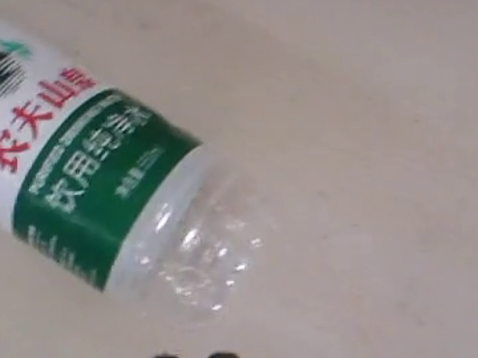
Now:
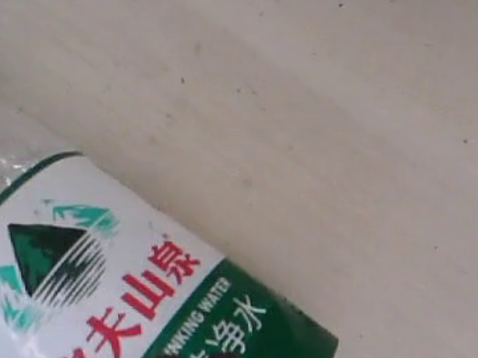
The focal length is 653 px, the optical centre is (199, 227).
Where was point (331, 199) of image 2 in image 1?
[214, 31]
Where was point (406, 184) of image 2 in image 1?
[269, 15]
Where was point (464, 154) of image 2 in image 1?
out of view
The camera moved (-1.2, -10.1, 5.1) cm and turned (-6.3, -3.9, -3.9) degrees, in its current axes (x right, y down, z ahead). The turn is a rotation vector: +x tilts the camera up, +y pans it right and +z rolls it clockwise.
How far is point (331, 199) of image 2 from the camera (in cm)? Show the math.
Match in image 1: (214, 31)
Lens distortion: small
Without the rotation = (214, 31) rotated by (6.3, 3.9, 3.9) degrees = (277, -48)
Disparity in y = -48 − 199 = -247 px
Pixels from centre = -48 − 227 = -275 px
Depth = (focal length × move down − pixels from centre × move ahead) / disparity = (653 × (-10.1) − (-275) × 5.1) / (-247) = (-6595.3 − (-1402.5)) / (-247) = -5192.8 / (-247) = 21.0 cm
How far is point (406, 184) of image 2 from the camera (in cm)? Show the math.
Match in image 1: (269, 15)
Lens distortion: small
Without the rotation = (269, 15) rotated by (6.3, 3.9, 3.9) degrees = (336, -63)
Disparity in y = -63 − 184 = -247 px
Pixels from centre = -63 − 227 = -290 px
Depth = (focal length × move down − pixels from centre × move ahead) / disparity = (653 × (-10.1) − (-290) × 5.1) / (-247) = (-6595.3 − (-1479)) / (-247) = -5116.3 / (-247) = 20.7 cm
